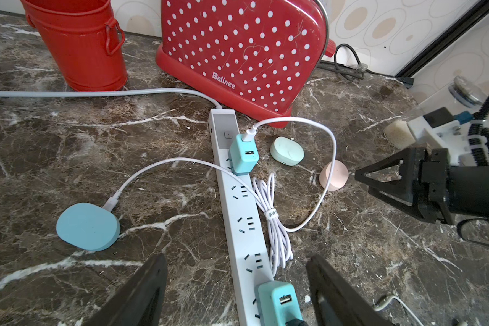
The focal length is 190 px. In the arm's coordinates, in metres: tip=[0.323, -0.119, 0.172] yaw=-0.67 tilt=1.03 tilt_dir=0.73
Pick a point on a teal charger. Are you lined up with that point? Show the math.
Teal charger: pixel (242, 155)
Spot straight below the gripper: (198, 273)
Offset right in the image ≈ 0.035 m
Offset up in the image ≈ 0.120 m
Image right, in the arm's axes = (cos(yaw), sin(yaw)) = (cos(-0.67), sin(-0.67)) = (0.784, -0.621)
Image up, in the arm's axes = (-sin(yaw), cos(yaw)) = (0.621, 0.784)
Move = offset right · image right + offset up · image up = 0.035 · (0.784, -0.621) + 0.120 · (0.621, 0.784) = (0.102, 0.072) m
Goal = tip + move = (0.323, -0.119) + (0.102, 0.072) = (0.425, -0.047) m
Length of the move = √(0.102² + 0.072²) = 0.125 m
Lined up (within 0.02 m)? 0.125 ≥ 0.02, so no
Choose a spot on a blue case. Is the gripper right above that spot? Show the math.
Blue case: pixel (88, 227)
Spot straight below the gripper: (198, 273)
Offset right in the image ≈ -0.124 m
Offset up in the image ≈ 0.039 m
Image right, in the arm's axes = (cos(yaw), sin(yaw)) = (cos(-0.67), sin(-0.67)) = (0.784, -0.621)
Image up, in the arm's axes = (-sin(yaw), cos(yaw)) = (0.621, 0.784)
Move = offset right · image right + offset up · image up = -0.124 · (0.784, -0.621) + 0.039 · (0.621, 0.784) = (-0.073, 0.108) m
Goal = tip + move = (0.323, -0.119) + (-0.073, 0.108) = (0.250, -0.011) m
Length of the move = √((-0.073)² + 0.108²) = 0.130 m
Lined up (within 0.02 m)? 0.130 ≥ 0.02, so no
